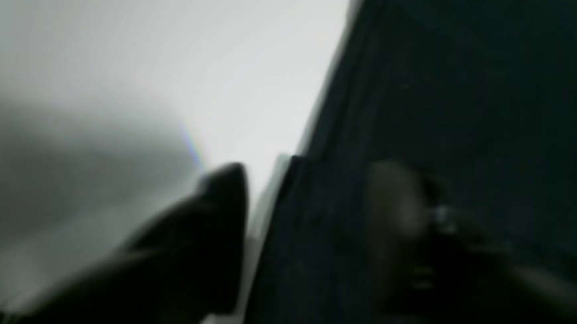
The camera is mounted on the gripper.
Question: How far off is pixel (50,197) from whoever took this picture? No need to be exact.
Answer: The photo places pixel (50,197) at a depth of 19 centimetres.

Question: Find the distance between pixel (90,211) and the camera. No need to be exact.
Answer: Looking through the camera, pixel (90,211) is about 19 centimetres away.

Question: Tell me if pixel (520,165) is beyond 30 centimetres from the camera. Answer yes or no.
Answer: no

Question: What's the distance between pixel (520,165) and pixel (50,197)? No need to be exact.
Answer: Pixel (50,197) lies at a distance from pixel (520,165) of about 26 centimetres.

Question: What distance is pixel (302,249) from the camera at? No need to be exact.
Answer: Along the camera's viewing axis, pixel (302,249) is 18 centimetres out.

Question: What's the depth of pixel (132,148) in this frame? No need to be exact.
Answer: The z-distance from the camera to pixel (132,148) is 20 centimetres.

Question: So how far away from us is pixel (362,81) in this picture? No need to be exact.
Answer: Pixel (362,81) is at a depth of 21 centimetres.

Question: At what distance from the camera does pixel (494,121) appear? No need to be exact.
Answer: Along the camera's viewing axis, pixel (494,121) is 21 centimetres out.

